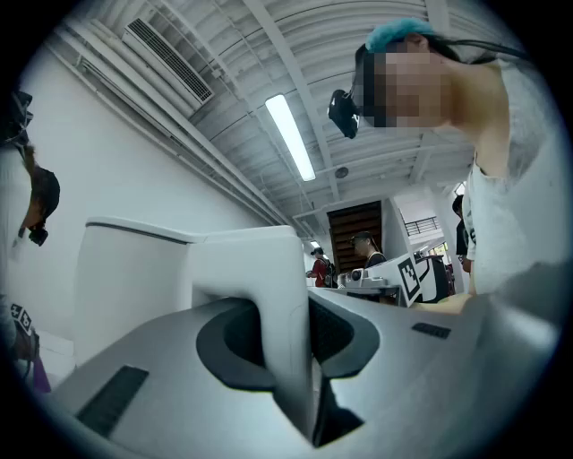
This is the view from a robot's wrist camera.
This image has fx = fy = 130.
Along the viewing direction, how far away is pixel [346, 152] (feet)?
5.5 ft.
Is pixel [294, 209] nearer the camera than the white handle at [269, 295] is? True or false?
False.
Distance of pixel [241, 204] from the lens (feet)?
7.6 ft.
